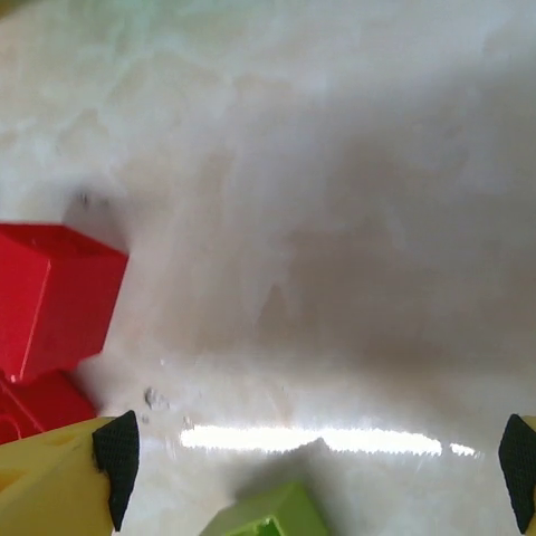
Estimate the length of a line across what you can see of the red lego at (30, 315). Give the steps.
Physical size ≈ 5.2 cm
Opposite edges: (14, 381), (54, 224)
Size in pixels = √((54 − 14)² + (381 − 224)²) = 162 px
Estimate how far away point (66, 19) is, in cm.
15.0
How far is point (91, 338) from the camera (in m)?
0.15
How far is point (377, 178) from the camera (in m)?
0.12
